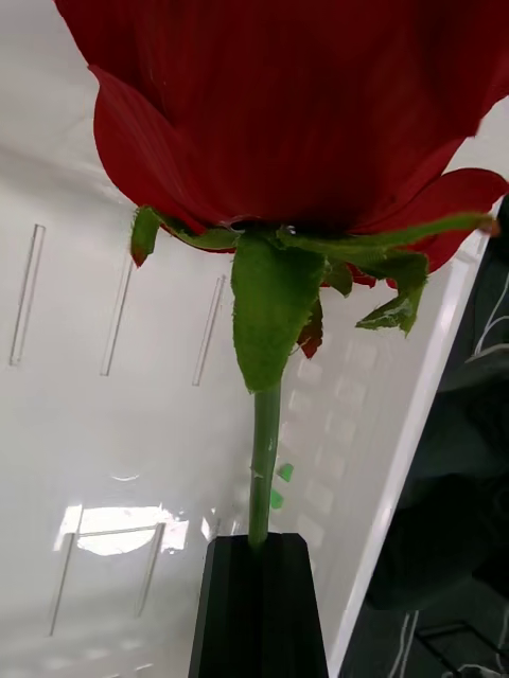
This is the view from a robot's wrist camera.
For the spot at [183, 253] versus the spot at [154, 606], closer to the camera is the spot at [183, 253].
The spot at [167, 304] has a depth from the camera of 25.5 cm.
Depth comparison of the spot at [167, 645] and the spot at [97, 271]: the farther is the spot at [167, 645].
In this image, the depth of the spot at [84, 354] is roughly 23.6 cm.
The distance from the camera to the spot at [74, 123] comes out to 20.6 cm.
